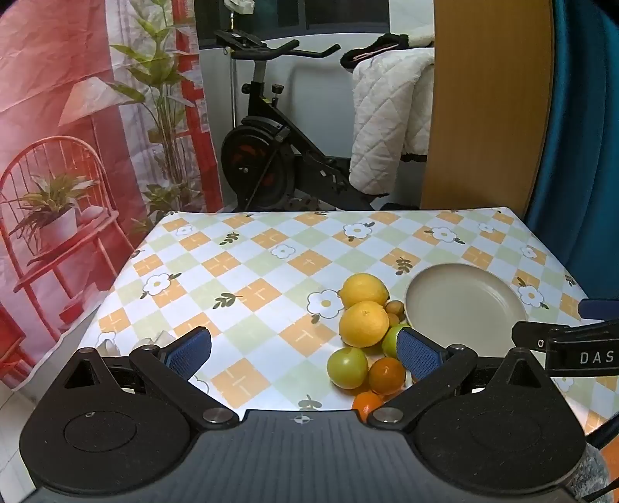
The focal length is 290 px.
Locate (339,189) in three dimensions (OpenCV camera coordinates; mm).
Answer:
(154, -309, 1207)

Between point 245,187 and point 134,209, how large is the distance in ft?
2.242

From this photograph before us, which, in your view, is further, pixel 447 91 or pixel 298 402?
pixel 447 91

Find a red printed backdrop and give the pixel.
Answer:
(58, 136)

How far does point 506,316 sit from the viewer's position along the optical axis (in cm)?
35.0

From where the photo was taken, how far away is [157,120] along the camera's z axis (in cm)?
85.1

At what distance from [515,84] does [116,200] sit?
1214 mm

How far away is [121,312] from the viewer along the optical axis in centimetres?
41.6

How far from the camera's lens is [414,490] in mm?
36

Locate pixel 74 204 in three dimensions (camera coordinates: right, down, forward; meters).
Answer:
(-0.712, -0.178, 0.681)

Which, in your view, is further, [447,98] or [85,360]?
[447,98]

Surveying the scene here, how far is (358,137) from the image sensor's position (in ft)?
2.885

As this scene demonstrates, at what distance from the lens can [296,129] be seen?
1.195 metres

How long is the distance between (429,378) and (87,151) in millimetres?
992

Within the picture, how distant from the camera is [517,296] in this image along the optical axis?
0.352 metres

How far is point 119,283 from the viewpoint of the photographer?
47.2 cm

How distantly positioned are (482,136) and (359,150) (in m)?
0.416

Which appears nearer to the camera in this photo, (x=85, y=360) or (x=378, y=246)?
(x=85, y=360)
